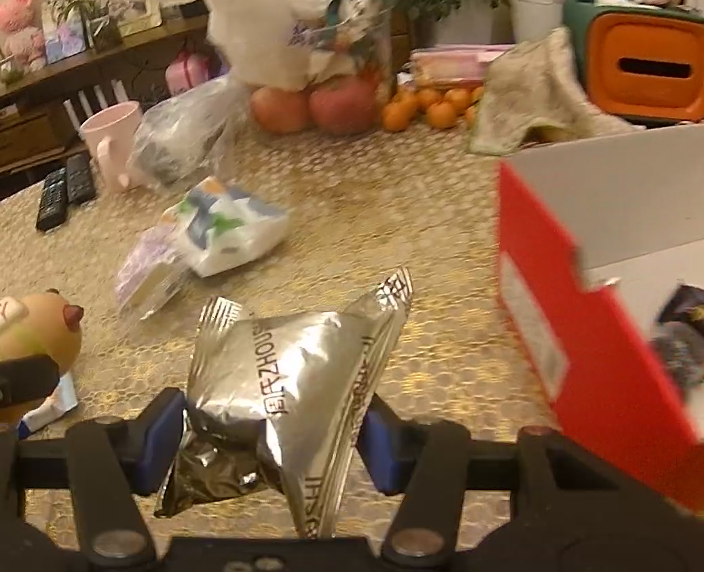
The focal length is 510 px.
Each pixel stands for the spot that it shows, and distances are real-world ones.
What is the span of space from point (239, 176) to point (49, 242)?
0.25 metres

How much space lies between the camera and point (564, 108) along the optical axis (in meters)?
0.51

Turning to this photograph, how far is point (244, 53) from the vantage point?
1.681 feet

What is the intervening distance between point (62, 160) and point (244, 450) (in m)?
2.08

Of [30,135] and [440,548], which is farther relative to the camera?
[30,135]

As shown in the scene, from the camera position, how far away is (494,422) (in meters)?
0.28

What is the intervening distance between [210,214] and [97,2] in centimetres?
173.7

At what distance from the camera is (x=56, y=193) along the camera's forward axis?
592 mm

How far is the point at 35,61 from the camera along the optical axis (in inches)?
66.40

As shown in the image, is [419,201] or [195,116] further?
[195,116]

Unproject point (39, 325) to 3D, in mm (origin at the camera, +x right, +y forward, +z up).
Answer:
(-128, 180, -17)

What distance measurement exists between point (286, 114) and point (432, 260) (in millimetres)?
306

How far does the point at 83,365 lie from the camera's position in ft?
1.20

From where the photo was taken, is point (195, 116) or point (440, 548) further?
point (195, 116)

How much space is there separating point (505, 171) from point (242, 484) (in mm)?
236

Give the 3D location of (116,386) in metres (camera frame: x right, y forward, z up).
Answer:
(-0.174, 0.343, -0.076)

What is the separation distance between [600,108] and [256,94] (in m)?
0.42

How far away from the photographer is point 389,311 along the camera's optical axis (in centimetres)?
15.0

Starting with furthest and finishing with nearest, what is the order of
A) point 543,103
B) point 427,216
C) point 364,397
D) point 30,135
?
point 30,135 → point 543,103 → point 427,216 → point 364,397

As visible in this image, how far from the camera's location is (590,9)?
1.503 ft

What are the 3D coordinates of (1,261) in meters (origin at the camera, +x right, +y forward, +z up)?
(-0.431, 0.518, 0.030)

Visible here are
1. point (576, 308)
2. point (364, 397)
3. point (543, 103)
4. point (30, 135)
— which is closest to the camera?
point (364, 397)

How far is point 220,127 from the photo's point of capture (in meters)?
0.57
